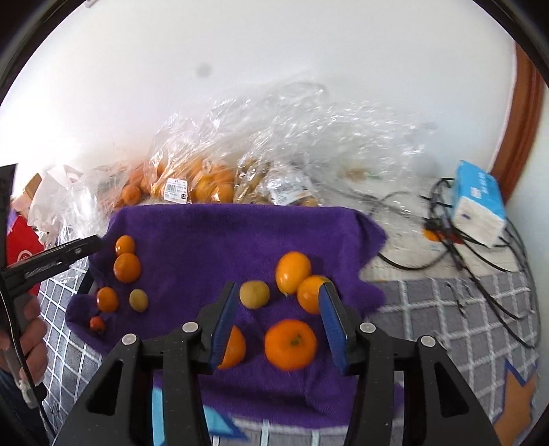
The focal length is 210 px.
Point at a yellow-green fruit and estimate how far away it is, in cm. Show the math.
Position in the image: (254, 294)
Edge pixels: (254, 280), (254, 309)
Apparent size = 309 - 280 = 29 px
Real size ≈ 2.7 cm
Distance = focal length * real size / apparent size = 210 * 2.7 / 29 = 19.6 cm
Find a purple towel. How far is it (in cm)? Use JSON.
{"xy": [233, 237], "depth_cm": 24.9}
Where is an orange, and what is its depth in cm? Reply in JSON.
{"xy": [291, 344], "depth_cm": 13.9}
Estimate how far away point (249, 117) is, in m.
0.277
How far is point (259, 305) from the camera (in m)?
0.184
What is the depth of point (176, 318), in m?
0.188
